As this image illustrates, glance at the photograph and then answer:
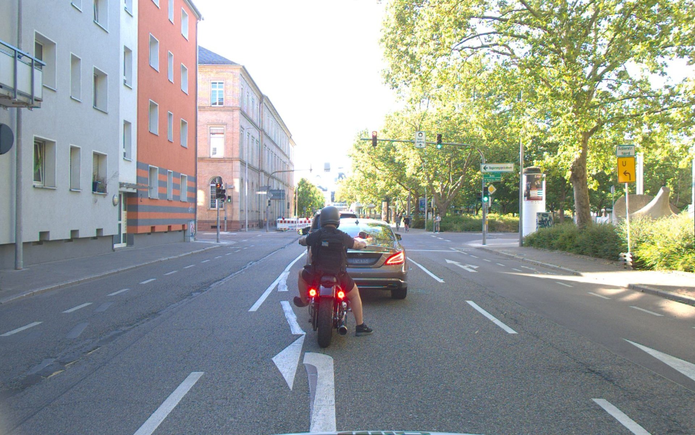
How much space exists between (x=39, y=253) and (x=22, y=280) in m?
3.33

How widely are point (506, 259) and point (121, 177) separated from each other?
48.9 ft

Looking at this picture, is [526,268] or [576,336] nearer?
[576,336]

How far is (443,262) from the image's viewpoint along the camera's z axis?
19675 millimetres

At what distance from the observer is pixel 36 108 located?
13906 millimetres

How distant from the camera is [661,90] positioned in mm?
23000

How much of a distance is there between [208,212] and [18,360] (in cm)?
4477

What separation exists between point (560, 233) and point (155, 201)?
17736mm

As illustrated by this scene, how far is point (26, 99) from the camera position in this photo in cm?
1359

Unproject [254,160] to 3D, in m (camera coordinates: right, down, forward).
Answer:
(-9.98, -5.14, 59.02)

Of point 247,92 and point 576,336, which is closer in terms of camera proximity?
point 576,336

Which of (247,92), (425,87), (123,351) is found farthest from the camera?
(247,92)

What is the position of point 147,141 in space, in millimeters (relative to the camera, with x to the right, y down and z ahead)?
(-8820, -2969, 25044)

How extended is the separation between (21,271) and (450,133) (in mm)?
40717

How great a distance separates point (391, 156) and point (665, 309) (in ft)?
203

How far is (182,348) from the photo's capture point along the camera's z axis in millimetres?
6879

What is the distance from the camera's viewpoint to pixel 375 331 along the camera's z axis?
298 inches

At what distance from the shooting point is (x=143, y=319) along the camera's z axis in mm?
9122

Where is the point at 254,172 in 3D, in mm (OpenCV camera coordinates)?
(-9929, -3991, 58831)

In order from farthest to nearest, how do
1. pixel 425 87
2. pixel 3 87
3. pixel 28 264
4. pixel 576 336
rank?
pixel 425 87 > pixel 28 264 > pixel 3 87 > pixel 576 336

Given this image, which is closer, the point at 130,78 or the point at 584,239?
the point at 584,239

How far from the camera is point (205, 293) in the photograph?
38.6 ft

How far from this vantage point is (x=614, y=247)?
18.9 metres
